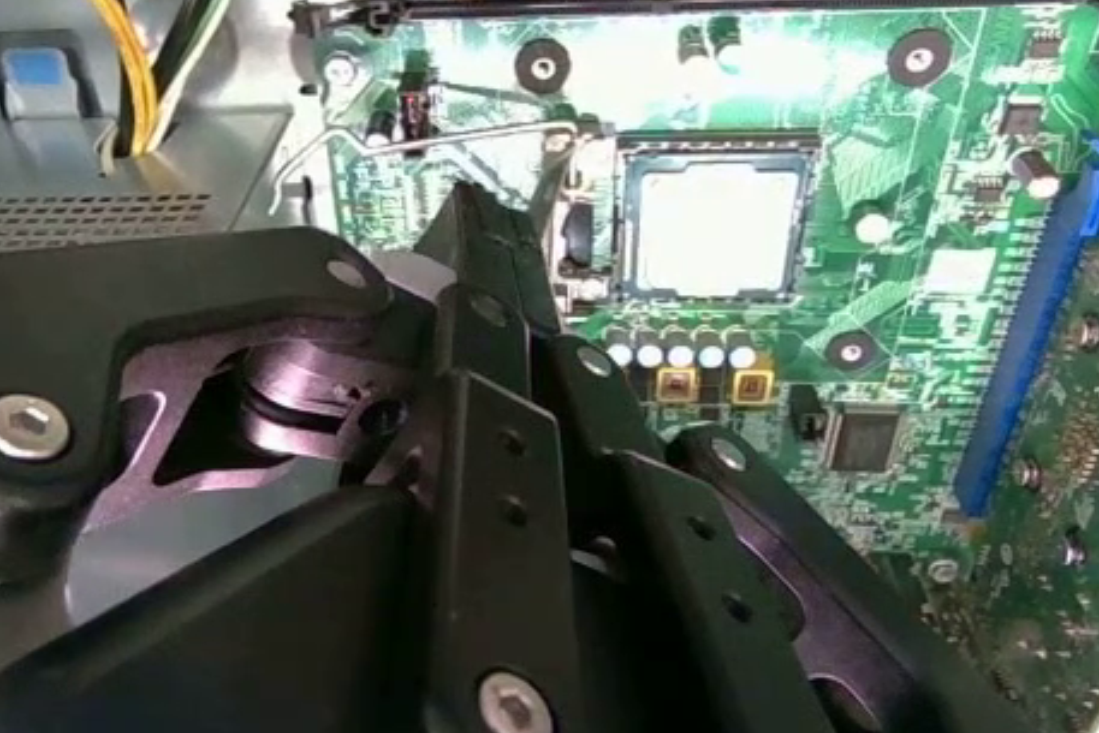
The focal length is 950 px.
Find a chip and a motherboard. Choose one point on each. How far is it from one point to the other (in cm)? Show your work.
Chip: at (864, 433), depth ≈ 24.6 cm
Motherboard: at (794, 20), depth ≈ 18.9 cm
Offset across the image ≈ 9.9 cm
Depth offset = 24.6 − 18.9 = 5.7 cm
Distance = √(offset across the image² + depth offset²) = √(9.9² + 5.7²) = 11.4 cm
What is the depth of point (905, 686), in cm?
9.3
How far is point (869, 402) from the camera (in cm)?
24.2
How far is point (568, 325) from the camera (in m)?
0.239
